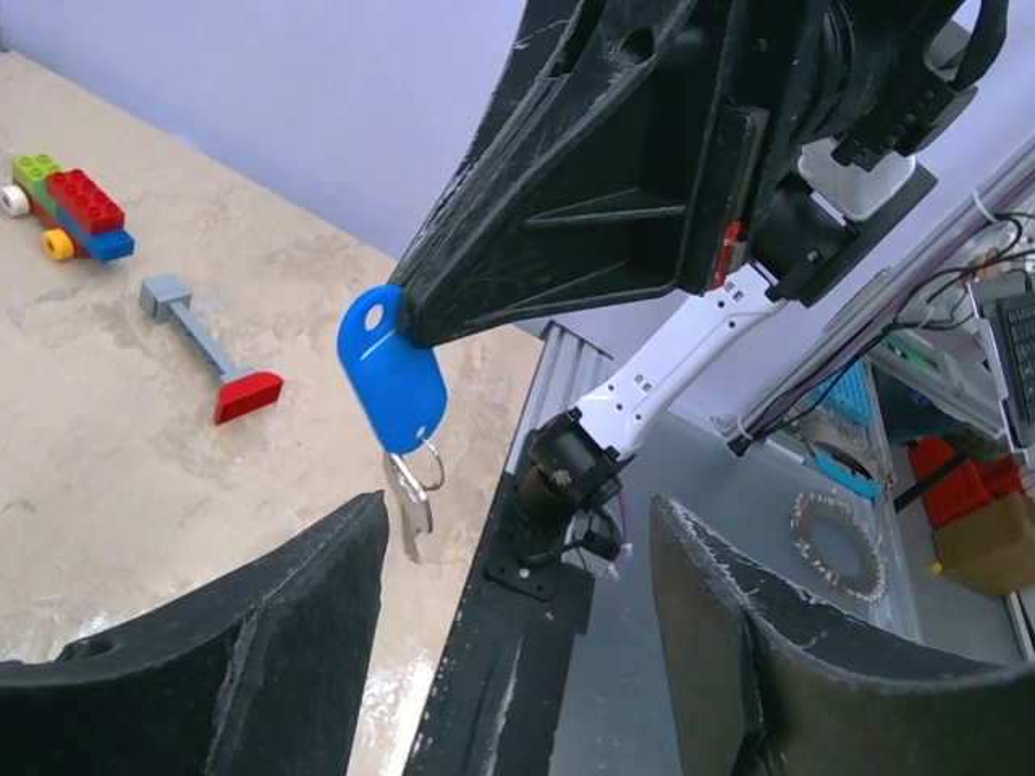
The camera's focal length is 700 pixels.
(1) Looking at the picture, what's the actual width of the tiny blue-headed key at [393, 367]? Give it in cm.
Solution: 2.0 centimeters
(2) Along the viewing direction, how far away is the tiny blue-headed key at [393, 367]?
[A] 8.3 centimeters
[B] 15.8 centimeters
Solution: B
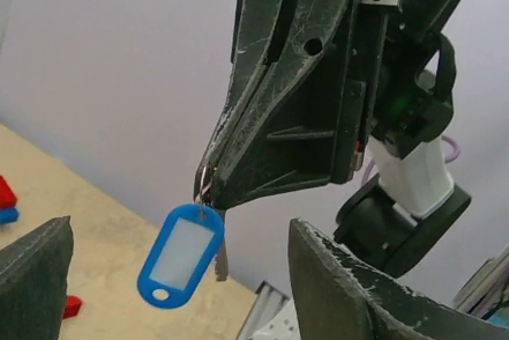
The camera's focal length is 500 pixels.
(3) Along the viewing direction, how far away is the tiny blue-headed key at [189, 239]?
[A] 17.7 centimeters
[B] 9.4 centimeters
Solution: A
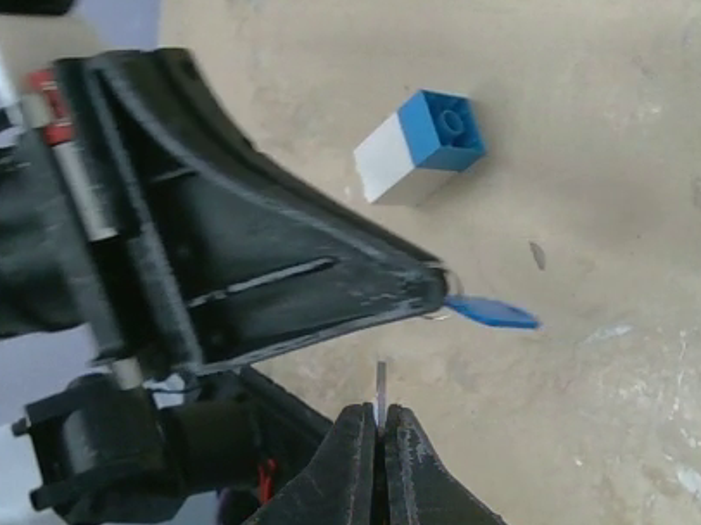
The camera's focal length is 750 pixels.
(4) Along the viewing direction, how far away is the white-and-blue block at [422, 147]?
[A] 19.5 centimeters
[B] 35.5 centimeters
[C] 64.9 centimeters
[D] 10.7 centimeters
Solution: B
